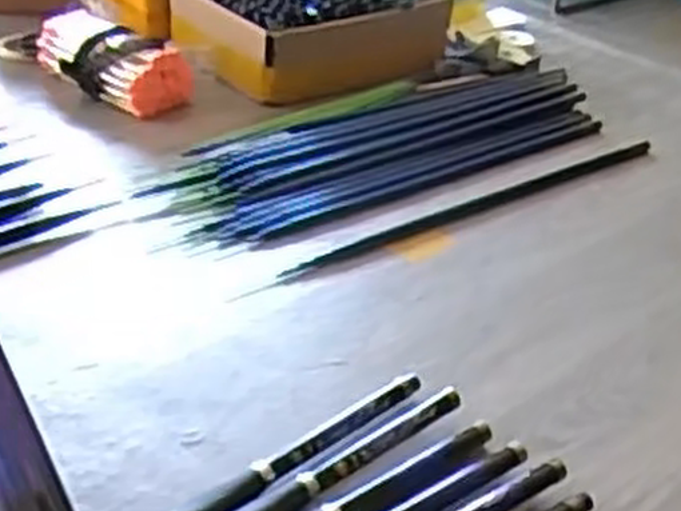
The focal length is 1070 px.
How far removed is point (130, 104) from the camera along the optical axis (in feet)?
4.631

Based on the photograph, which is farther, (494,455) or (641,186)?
(641,186)

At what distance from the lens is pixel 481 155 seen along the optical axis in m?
1.392

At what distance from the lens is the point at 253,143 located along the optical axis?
4.538ft

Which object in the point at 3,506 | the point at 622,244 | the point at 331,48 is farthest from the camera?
the point at 331,48

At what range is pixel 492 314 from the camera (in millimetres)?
1083

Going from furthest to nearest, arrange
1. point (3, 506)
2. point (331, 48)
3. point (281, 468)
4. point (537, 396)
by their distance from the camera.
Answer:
point (331, 48) > point (537, 396) > point (281, 468) > point (3, 506)

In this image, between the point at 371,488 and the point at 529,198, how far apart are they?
1.863 feet

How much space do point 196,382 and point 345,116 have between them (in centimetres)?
61.6

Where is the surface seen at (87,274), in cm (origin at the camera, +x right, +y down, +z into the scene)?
(-26.2, 2.0, 110.6)

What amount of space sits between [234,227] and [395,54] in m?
0.509

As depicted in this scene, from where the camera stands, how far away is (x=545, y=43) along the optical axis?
1772mm

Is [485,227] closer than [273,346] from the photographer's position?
No

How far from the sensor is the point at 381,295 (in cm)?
109.0

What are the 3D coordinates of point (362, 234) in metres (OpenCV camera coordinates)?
(0.025, -0.024, 1.200)

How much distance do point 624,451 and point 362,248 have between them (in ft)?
1.275

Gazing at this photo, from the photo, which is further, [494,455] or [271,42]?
[271,42]

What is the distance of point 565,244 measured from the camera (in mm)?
1205

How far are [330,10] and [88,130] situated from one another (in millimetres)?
382

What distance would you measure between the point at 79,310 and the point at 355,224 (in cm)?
33.0

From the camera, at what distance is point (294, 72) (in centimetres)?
148.4

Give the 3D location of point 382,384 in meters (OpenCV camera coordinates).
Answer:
(0.038, 0.118, 0.967)

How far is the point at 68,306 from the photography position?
106.3 centimetres
